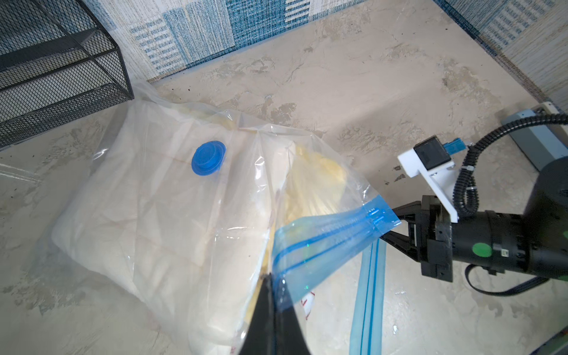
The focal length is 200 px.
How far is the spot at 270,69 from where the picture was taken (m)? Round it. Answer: 0.46
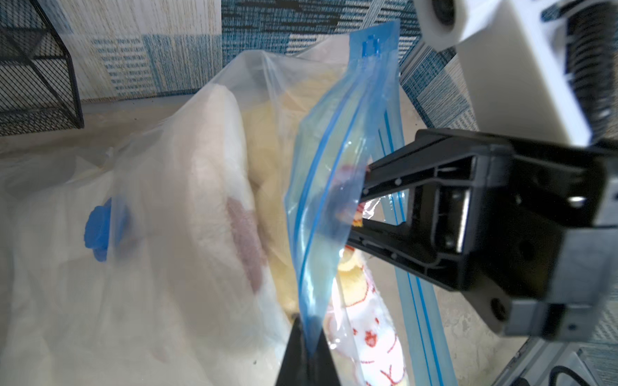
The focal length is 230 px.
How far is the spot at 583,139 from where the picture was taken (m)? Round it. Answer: 0.08
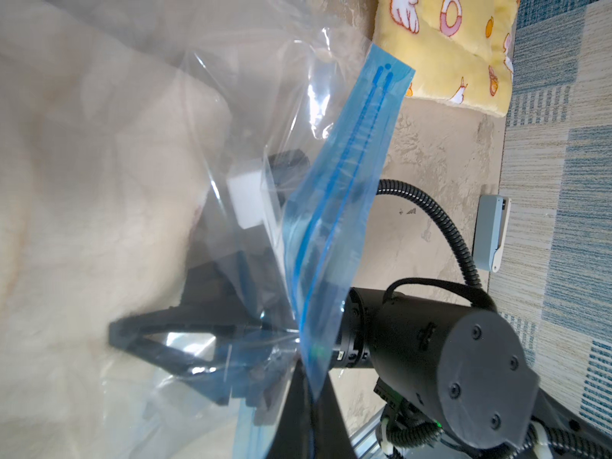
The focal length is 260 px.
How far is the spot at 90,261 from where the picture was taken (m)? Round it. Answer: 0.17
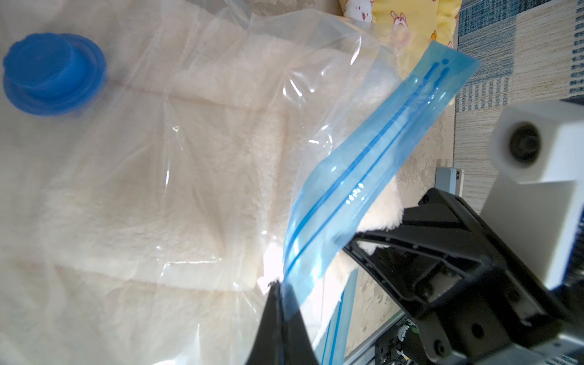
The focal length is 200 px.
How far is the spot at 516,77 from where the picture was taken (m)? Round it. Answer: 0.51
